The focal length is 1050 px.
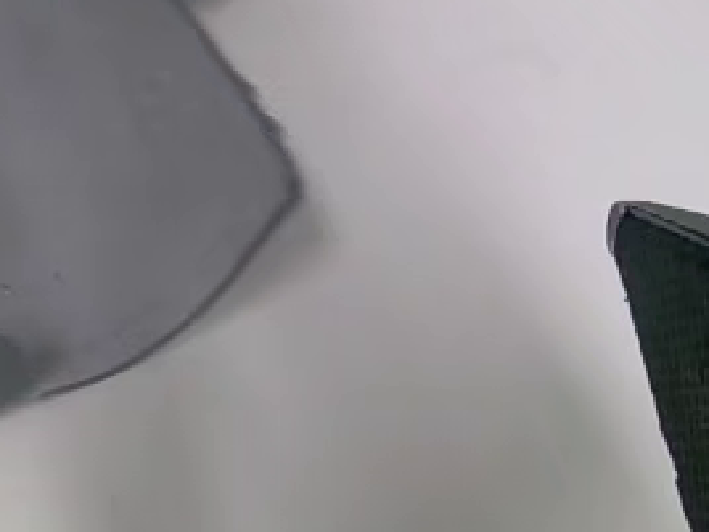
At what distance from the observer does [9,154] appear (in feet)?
0.647

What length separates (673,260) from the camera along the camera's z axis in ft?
0.313

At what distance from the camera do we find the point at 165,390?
0.615 feet

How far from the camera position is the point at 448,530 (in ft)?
0.627

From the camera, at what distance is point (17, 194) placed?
195 millimetres

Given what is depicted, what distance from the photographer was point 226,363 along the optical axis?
19.4 centimetres

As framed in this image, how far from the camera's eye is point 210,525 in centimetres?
17.9

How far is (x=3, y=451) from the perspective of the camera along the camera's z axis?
0.172 metres

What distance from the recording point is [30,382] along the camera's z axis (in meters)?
0.180
